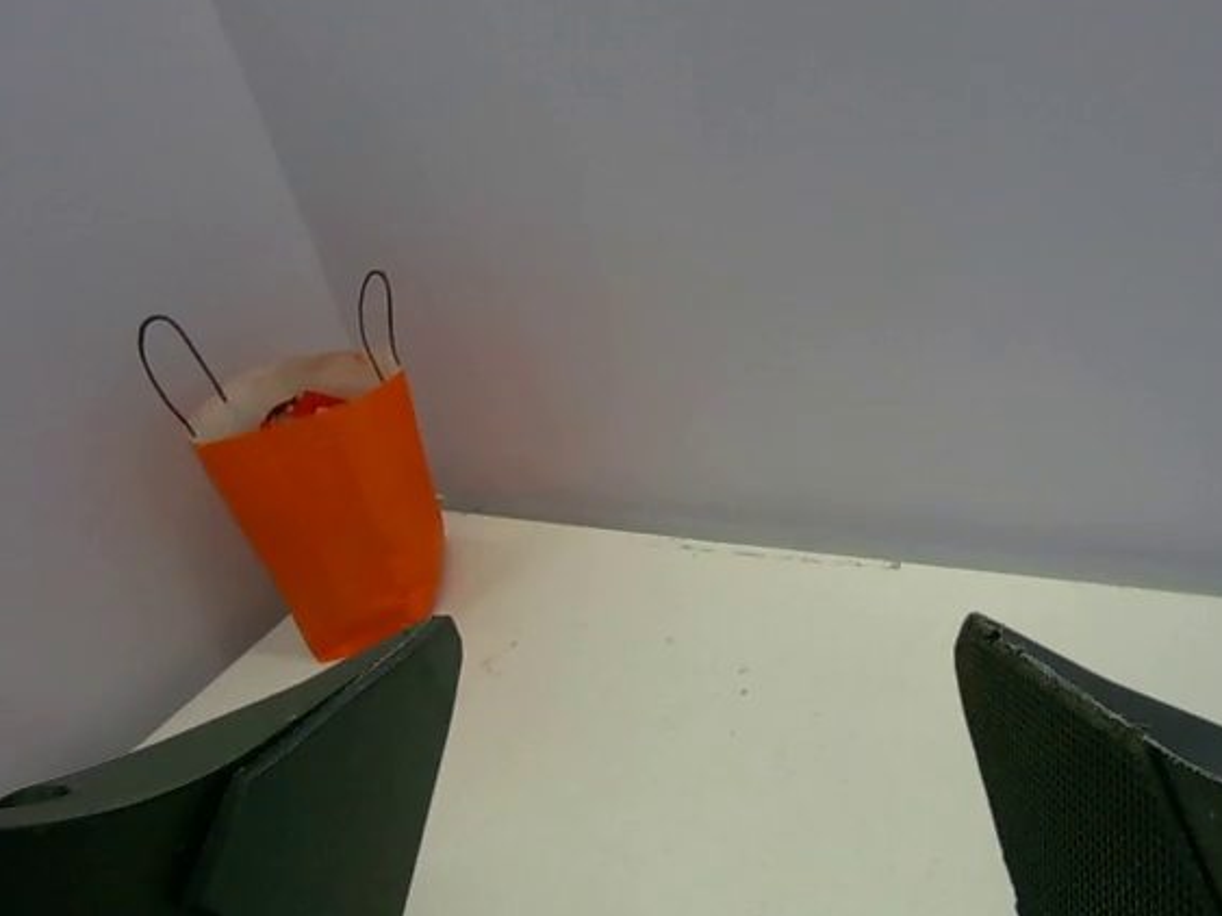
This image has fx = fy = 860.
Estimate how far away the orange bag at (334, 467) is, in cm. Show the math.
Real span ≈ 18.9 cm
Edge pixels: (221, 492), (422, 448)
Span in the image = √((422 - 221)² + (492 - 448)²) = 206 px
Depth = focal length · real span / span in the image = 860 · 18.9 / 206 = 78.9 cm
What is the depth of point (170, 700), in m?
0.90
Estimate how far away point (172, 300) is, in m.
0.87
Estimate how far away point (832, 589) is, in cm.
85.9
